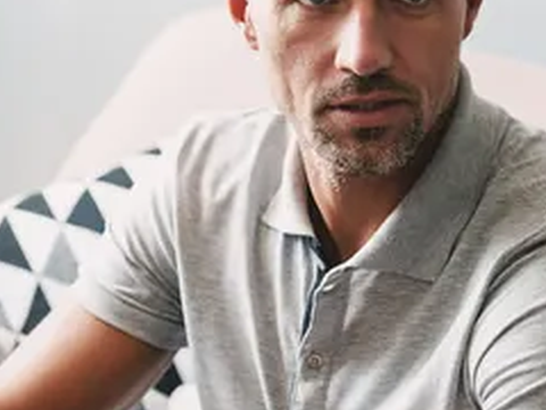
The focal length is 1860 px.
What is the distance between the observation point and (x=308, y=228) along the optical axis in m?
1.51

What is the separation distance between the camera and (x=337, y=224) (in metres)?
1.52

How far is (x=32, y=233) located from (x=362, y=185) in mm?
729

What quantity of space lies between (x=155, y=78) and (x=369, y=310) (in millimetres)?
928

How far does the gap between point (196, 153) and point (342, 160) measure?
0.68 feet

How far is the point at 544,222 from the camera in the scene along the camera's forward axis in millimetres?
1388

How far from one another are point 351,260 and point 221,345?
6.3 inches

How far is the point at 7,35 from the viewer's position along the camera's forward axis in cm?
294

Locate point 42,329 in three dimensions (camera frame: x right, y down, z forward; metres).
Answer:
(-0.20, 0.11, 1.66)

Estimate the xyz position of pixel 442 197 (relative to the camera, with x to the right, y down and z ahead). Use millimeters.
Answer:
(131, -6, 1439)

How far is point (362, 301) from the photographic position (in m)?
1.46

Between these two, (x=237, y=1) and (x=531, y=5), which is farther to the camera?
(x=531, y=5)

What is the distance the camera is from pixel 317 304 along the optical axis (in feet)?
4.85

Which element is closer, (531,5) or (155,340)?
(155,340)

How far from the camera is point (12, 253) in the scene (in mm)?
2139

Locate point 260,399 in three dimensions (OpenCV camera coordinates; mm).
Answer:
(-10, 160, 1534)

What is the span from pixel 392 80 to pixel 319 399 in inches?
10.2

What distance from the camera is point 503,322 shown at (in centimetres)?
135

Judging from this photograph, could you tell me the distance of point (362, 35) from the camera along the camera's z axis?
4.71 feet

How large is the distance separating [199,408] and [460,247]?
392mm
